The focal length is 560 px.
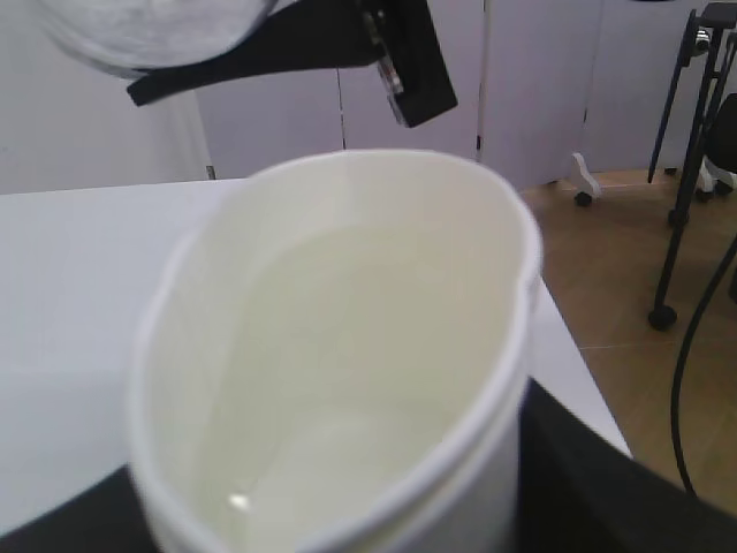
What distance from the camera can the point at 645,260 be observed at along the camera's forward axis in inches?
61.56

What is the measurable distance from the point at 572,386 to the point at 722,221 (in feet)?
5.655

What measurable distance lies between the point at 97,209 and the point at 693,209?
5.910 ft

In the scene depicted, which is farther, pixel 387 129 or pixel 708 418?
pixel 387 129

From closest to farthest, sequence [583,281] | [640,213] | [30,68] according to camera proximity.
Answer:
1. [30,68]
2. [583,281]
3. [640,213]

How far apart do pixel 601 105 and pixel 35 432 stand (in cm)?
179.4

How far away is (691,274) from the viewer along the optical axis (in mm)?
1506

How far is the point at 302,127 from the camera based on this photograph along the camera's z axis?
1.623 meters

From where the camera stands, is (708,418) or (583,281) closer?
(708,418)

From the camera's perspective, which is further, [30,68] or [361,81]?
[361,81]

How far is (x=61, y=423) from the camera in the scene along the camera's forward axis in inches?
11.45

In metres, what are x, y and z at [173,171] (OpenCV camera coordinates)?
(-0.460, -0.204, 1.340)

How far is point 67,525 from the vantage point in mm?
63

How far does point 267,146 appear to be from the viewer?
1.616m

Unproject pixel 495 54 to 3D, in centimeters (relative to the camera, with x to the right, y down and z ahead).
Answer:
(35.1, -56.0, 157.3)

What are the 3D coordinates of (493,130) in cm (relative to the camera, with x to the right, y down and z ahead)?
(37.3, -37.9, 169.5)

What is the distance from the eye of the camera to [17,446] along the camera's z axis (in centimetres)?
28.0

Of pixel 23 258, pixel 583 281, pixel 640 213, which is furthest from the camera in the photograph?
pixel 640 213

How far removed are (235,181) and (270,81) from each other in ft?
3.567

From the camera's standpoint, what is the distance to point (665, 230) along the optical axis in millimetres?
1686

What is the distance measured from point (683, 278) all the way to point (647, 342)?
303 mm

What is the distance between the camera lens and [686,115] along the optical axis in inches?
68.59

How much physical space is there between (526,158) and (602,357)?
0.742 m
